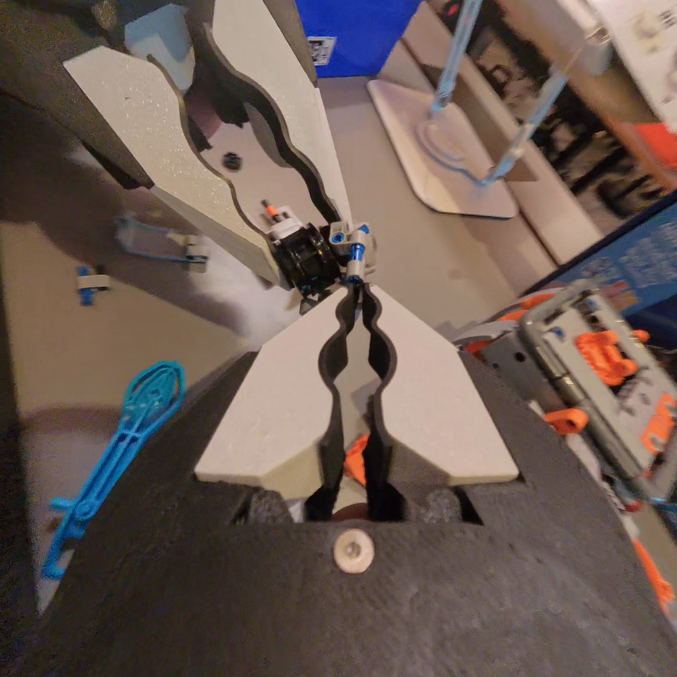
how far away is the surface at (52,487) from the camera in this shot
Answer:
16.5 centimetres
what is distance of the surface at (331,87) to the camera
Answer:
38.6 centimetres
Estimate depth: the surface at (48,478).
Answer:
16.6 centimetres
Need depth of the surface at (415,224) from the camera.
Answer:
33.9 centimetres
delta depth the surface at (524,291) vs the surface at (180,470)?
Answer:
29.0 centimetres
